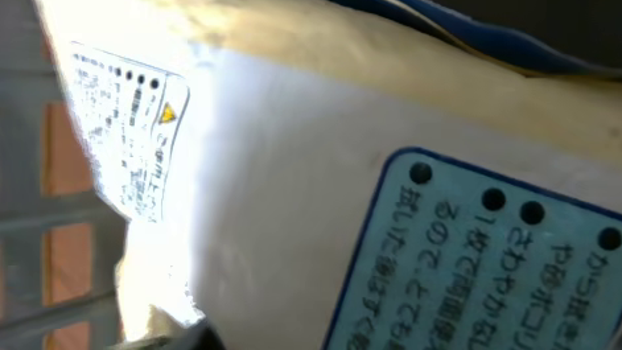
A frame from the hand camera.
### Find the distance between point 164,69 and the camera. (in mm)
76 millimeters

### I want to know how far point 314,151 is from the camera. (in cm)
6.2 centimeters

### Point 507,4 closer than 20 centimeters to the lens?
yes

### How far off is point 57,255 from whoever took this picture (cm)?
12.7 centimeters

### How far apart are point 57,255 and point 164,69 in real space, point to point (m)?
0.082 meters

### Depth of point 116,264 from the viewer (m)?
0.144 meters

